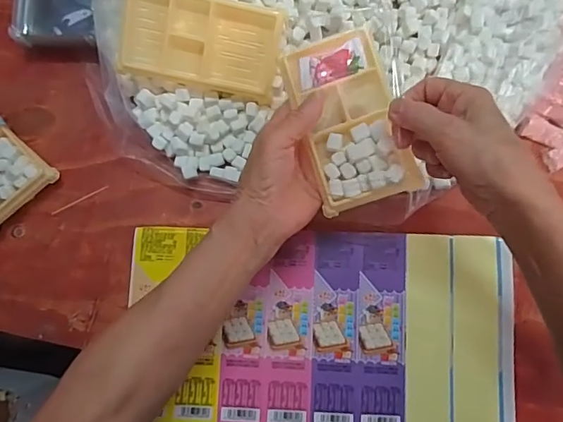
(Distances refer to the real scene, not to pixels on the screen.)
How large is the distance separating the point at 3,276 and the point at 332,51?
35.4 cm

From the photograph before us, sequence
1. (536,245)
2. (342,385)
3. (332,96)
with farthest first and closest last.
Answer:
(342,385)
(332,96)
(536,245)

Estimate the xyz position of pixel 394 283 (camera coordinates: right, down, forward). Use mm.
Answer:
(101, 64, 413)

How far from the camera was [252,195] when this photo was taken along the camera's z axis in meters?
0.327

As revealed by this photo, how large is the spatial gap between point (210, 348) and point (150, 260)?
9.6cm

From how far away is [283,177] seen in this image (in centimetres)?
33.4

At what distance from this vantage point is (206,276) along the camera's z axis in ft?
1.076

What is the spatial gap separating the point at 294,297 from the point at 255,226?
0.112 metres

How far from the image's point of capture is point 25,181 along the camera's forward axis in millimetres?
415

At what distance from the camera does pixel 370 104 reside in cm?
37.1

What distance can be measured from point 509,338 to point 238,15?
0.362m

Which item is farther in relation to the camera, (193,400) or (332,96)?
(193,400)

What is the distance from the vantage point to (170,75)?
0.413m

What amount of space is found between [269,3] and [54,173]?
9.83 inches

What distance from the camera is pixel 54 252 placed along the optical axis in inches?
16.87

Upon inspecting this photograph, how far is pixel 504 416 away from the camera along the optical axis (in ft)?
1.287

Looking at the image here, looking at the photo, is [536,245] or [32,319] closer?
[536,245]

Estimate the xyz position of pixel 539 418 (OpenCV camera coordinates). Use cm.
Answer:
(22.2, 17.9, 39.9)

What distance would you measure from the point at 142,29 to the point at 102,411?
303 millimetres

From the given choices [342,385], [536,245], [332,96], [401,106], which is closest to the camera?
[536,245]

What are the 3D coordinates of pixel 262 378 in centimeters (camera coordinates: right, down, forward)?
(-1.6, 14.7, 40.7)

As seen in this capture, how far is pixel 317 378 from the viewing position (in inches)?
15.95

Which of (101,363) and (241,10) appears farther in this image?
(241,10)
